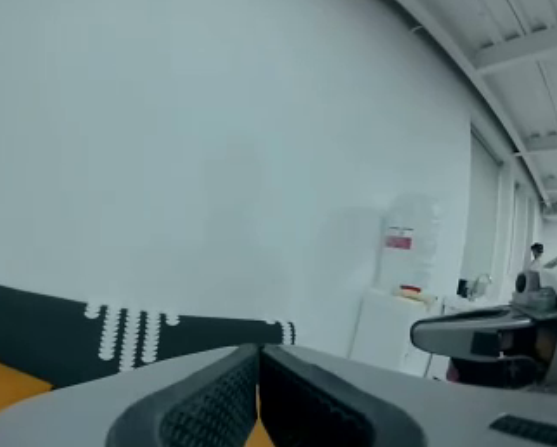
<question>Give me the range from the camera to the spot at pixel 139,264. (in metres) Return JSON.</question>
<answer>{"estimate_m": 0.81}</answer>
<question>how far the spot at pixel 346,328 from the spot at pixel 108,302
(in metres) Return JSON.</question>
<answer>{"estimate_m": 1.11}</answer>
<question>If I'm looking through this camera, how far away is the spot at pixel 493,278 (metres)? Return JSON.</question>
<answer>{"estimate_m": 2.94}</answer>
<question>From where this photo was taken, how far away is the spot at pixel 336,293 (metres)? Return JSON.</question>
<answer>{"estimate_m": 1.26}</answer>
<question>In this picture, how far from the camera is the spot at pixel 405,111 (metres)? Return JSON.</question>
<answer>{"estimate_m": 1.58}</answer>
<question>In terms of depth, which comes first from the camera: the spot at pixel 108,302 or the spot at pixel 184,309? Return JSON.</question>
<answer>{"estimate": "spot at pixel 108,302"}</answer>
